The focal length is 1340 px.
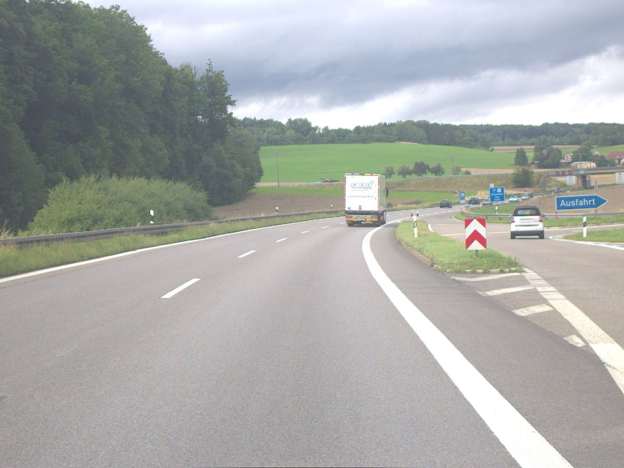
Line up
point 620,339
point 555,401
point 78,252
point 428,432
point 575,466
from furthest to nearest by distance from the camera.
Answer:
point 78,252 > point 620,339 > point 555,401 > point 428,432 > point 575,466

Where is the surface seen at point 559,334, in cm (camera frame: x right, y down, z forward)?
(299, 121, 1622)

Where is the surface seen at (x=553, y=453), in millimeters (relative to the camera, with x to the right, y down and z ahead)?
(1520, 1372, 8435)

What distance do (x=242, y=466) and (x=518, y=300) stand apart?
47.1ft

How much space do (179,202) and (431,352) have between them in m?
52.6

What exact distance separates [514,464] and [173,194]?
2341 inches

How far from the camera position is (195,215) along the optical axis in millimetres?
68631

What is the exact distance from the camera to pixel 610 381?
1170 centimetres

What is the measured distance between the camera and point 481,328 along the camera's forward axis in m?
16.9

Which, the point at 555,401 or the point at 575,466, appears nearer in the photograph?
the point at 575,466

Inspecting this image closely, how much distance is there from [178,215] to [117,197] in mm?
5613

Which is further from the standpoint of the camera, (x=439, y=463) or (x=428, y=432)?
(x=428, y=432)

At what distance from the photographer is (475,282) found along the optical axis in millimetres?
27084

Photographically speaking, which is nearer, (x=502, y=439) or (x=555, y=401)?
(x=502, y=439)

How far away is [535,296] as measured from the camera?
2279cm

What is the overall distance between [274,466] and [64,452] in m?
1.47

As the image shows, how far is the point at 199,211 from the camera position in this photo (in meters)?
71.4

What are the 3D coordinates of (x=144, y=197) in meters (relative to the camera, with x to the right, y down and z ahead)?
(-7.48, -1.61, 59.78)

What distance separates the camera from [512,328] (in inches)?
668

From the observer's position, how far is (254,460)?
26.7ft

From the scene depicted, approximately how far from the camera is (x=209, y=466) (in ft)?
25.8

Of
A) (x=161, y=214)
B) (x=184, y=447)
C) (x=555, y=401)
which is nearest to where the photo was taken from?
(x=184, y=447)

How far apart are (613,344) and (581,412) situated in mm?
5000
